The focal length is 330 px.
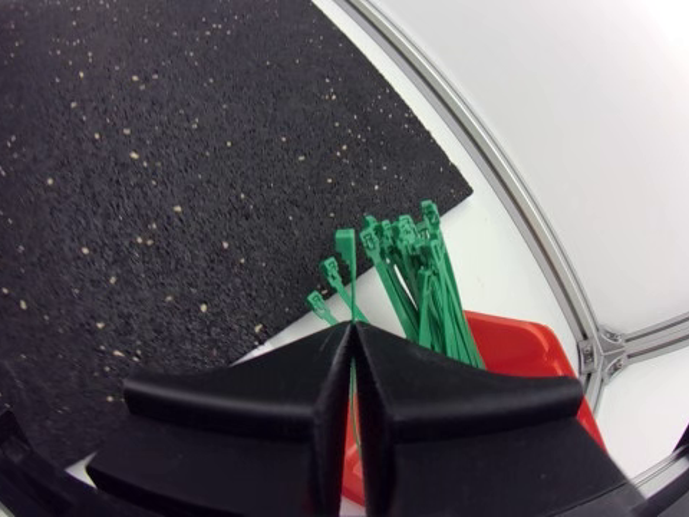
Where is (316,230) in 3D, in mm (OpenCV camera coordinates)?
(-22, -22, 254)

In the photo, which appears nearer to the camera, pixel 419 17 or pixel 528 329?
pixel 528 329

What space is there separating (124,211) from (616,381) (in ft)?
2.163

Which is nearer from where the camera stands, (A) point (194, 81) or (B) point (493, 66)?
(A) point (194, 81)

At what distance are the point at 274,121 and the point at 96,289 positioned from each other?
0.204 metres

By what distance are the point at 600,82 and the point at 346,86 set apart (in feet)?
1.138

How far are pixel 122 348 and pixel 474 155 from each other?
0.478 m

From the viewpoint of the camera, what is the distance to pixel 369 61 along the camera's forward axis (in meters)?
0.390

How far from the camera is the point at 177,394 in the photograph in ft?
0.125

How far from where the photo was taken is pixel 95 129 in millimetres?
186

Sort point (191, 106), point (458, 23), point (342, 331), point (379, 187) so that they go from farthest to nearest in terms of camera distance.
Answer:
1. point (458, 23)
2. point (379, 187)
3. point (191, 106)
4. point (342, 331)

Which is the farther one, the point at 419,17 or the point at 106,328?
the point at 419,17

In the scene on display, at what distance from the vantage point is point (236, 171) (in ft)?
0.779

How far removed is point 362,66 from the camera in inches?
14.73

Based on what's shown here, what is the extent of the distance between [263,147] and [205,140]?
0.163 feet

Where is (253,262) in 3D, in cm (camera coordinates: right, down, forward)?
(-6.3, 0.3, 22.0)

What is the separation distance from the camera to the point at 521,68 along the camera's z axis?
36.0 centimetres

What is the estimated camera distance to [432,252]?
17.2cm

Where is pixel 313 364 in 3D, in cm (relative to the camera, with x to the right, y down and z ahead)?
(-0.6, 2.2, 6.4)

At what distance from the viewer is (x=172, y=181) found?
209 millimetres

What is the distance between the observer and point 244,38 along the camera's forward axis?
29.6cm

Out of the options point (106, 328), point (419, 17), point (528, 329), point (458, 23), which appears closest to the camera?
point (106, 328)

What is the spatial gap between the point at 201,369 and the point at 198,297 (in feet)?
0.149
